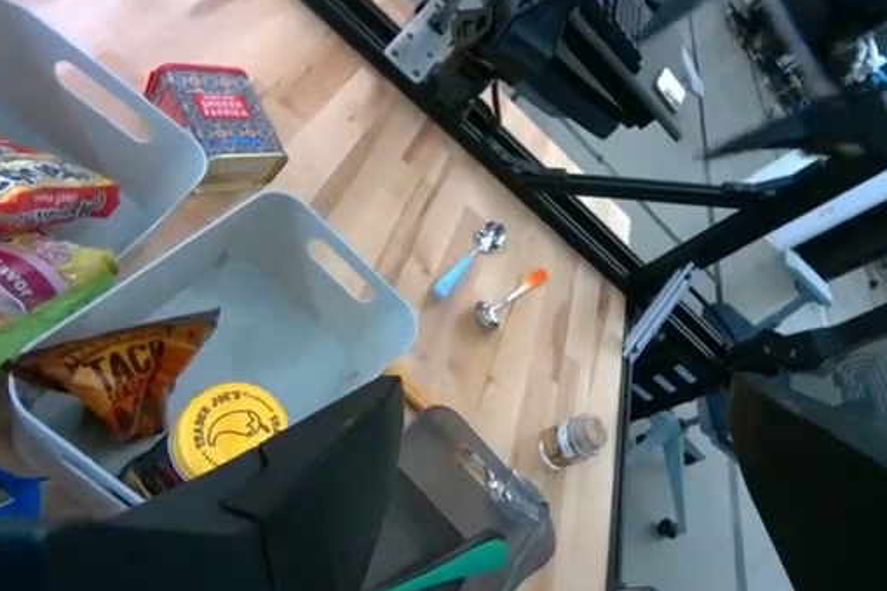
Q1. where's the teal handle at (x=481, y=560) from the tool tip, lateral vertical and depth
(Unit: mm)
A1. left 35 mm; down 257 mm; forward 216 mm

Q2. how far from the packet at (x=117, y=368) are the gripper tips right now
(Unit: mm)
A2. around 252 mm

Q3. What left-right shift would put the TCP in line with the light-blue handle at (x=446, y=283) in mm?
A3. left 77 mm

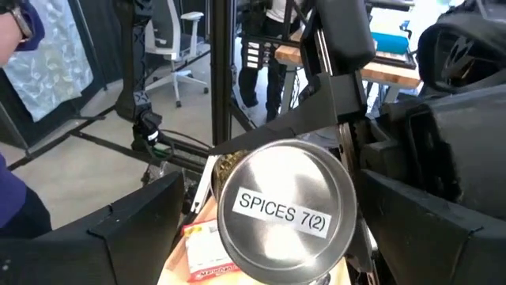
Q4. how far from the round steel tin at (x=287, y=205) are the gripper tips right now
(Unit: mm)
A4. around 20 mm

